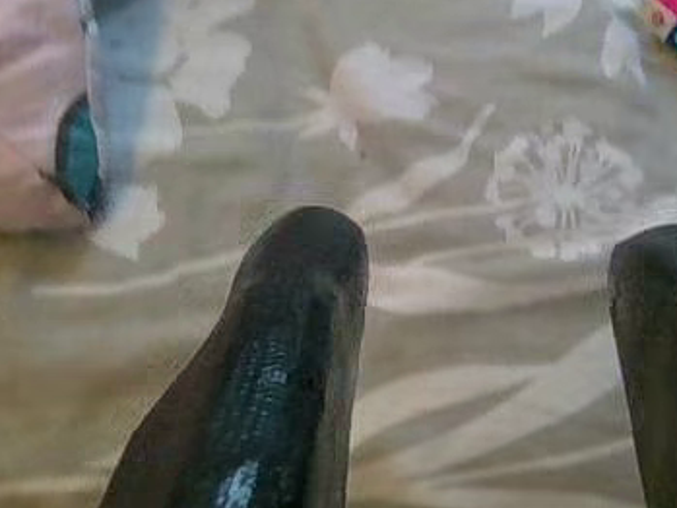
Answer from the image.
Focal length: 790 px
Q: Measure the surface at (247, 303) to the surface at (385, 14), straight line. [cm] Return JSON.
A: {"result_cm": 27.1}
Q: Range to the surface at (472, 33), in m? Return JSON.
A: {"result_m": 0.320}
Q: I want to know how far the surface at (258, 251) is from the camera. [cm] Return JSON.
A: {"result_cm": 9.3}
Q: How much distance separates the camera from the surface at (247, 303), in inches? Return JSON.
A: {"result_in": 3.1}
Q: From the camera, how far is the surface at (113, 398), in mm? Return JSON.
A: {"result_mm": 273}
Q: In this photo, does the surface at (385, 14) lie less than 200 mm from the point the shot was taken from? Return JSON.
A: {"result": false}
